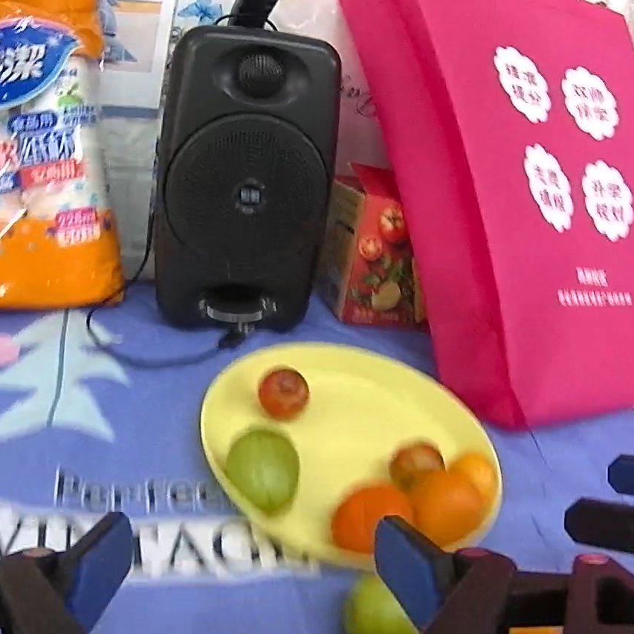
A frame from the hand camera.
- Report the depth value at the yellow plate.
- Approx. 15 in.
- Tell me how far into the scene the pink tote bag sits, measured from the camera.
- Approx. 15 in.
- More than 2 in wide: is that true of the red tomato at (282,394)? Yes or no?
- No.
